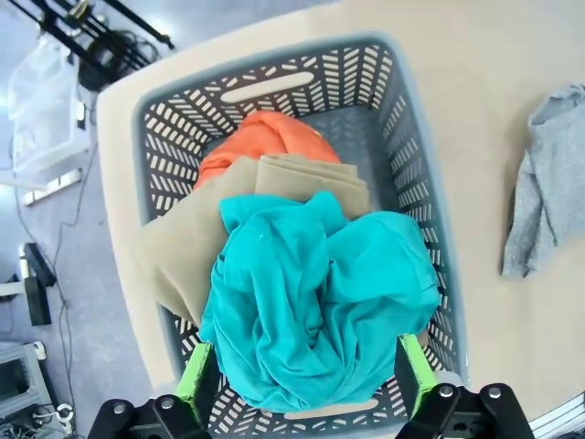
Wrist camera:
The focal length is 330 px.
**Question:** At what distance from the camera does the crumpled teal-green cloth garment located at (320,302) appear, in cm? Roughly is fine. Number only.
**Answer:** 20

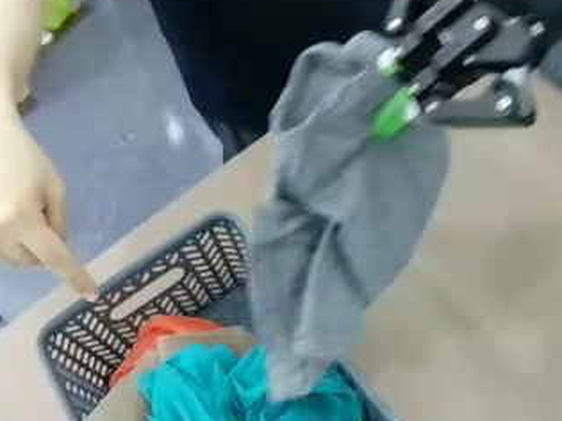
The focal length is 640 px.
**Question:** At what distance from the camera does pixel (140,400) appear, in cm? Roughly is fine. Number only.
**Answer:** 49

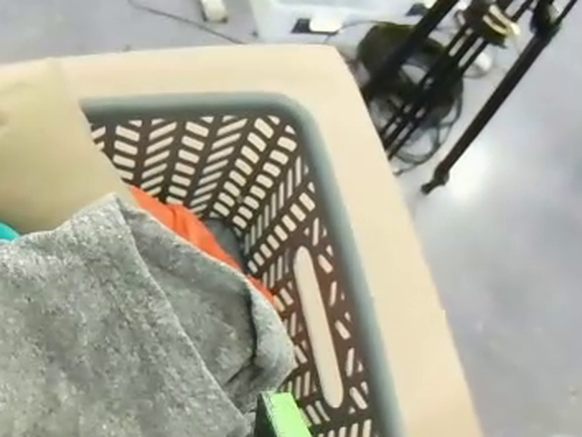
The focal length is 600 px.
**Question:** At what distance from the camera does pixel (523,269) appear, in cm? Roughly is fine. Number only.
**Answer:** 133

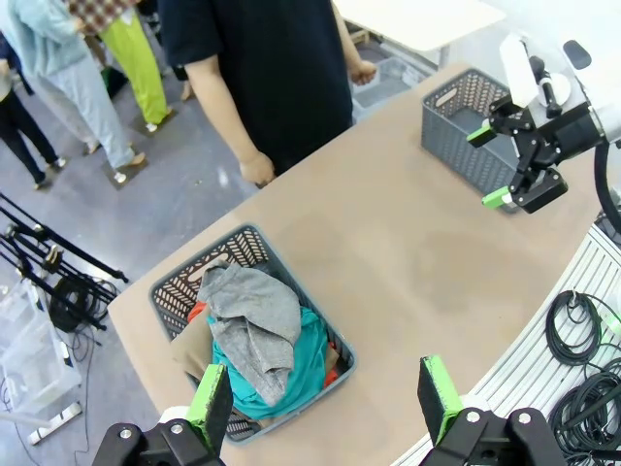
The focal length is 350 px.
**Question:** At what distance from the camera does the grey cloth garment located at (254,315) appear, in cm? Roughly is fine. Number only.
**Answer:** 46

